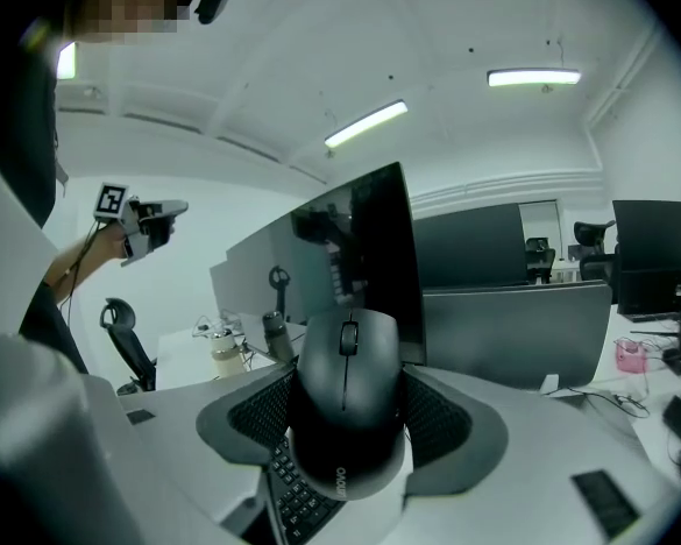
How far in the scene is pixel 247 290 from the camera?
0.550 metres

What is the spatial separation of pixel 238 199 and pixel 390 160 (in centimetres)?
291.6

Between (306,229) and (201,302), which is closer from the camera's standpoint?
(306,229)

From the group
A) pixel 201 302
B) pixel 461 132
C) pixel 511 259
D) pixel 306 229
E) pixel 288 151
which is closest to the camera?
pixel 306 229

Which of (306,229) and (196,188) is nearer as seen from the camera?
(306,229)

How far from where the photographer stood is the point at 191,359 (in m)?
0.753

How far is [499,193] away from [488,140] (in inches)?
37.46

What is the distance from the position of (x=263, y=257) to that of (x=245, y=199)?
2.679 meters

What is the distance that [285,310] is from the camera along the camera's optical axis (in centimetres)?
41.7

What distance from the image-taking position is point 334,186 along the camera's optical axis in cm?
415.0

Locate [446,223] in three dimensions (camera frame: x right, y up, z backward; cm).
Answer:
(34.1, 16.3, -50.6)

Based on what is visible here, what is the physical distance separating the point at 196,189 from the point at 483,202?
4552 millimetres

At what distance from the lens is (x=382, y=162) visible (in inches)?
128.91

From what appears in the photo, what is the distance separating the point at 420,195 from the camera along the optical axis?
2.651 m

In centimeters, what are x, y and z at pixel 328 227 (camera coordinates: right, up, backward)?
(-2.0, 7.5, -28.8)

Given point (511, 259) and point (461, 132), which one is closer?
point (511, 259)

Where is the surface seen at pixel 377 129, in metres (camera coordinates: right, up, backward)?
(0.636, 2.550, -2.621)

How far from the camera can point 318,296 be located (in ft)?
1.095

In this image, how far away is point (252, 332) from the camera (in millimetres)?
596

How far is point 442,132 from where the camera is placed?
242.8 cm

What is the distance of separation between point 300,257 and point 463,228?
49.6 cm

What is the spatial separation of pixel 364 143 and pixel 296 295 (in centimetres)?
372.2

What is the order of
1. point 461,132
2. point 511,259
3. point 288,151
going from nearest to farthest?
point 511,259 < point 461,132 < point 288,151
